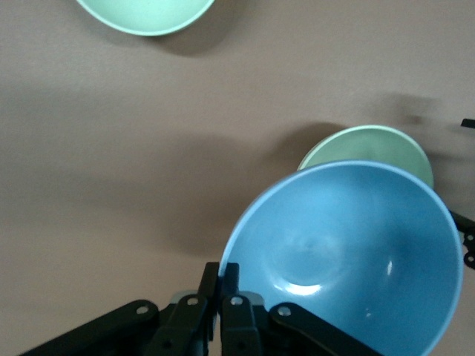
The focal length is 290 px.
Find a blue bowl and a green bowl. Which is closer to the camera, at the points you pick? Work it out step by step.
Blue bowl: pixel (350, 240), depth ≈ 18.5 cm
Green bowl: pixel (375, 142), depth ≈ 28.5 cm
Depths: 18.5 < 28.5
Closer to the camera: blue bowl
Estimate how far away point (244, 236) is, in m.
0.172
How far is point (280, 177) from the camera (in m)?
0.316
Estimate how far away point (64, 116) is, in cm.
29.3
